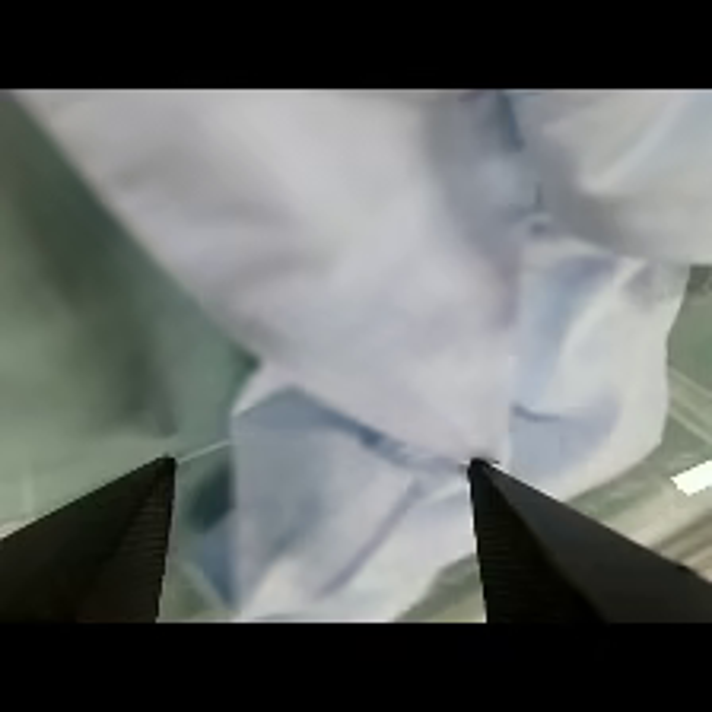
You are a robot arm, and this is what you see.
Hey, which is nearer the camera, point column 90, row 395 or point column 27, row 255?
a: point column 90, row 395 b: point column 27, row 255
b
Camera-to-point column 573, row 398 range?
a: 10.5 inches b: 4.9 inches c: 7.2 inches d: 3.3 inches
a
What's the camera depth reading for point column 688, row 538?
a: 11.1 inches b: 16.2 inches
b
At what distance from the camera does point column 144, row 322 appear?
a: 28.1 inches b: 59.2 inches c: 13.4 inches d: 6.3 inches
d
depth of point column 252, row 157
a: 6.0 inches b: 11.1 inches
a
